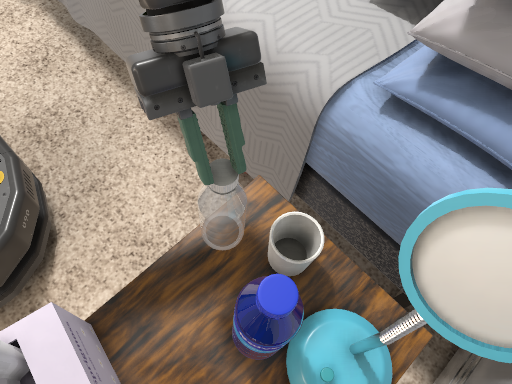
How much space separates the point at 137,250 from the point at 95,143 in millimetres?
407

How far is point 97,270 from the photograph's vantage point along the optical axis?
1202mm

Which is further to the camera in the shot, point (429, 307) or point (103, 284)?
point (103, 284)

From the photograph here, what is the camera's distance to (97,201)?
1.30 m

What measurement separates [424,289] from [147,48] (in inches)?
42.68

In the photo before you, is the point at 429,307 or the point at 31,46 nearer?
the point at 429,307

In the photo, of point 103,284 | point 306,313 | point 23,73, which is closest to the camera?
point 306,313

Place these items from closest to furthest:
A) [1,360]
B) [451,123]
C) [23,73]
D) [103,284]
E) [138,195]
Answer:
[1,360] → [451,123] → [103,284] → [138,195] → [23,73]

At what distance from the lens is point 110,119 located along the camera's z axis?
1.43 m

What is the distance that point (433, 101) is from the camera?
2.125ft

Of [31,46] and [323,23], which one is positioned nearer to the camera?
[323,23]

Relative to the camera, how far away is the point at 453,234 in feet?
0.77

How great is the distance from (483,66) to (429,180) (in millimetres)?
192

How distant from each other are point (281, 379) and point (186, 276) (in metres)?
0.18

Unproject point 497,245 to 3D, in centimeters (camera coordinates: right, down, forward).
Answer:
(12.7, 2.8, 22.0)

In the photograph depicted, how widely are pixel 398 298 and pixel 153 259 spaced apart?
0.72 metres

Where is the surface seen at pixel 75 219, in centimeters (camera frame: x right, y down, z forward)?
(-54.4, 8.3, 126.5)

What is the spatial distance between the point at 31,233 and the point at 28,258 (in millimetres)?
70

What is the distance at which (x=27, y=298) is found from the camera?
115.4 centimetres

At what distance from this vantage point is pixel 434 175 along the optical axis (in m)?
0.68

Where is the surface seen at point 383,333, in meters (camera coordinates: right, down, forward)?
(0.121, 0.135, 0.399)

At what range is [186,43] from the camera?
1.090ft

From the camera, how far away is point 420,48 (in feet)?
2.33
